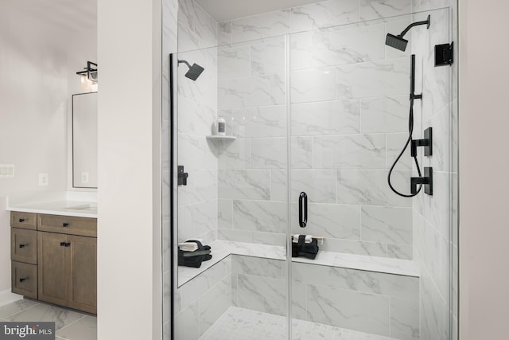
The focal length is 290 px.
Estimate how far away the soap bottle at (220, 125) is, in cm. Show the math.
Endpoints: (221, 116), (220, 135)
Actual size ≈ 10.7 cm
Apparent size = √((221 - 220)² + (135 - 116)²) = 19 px
Depth = focal length · actual size / apparent size = 290 · 10.7 / 19 = 163.3 cm
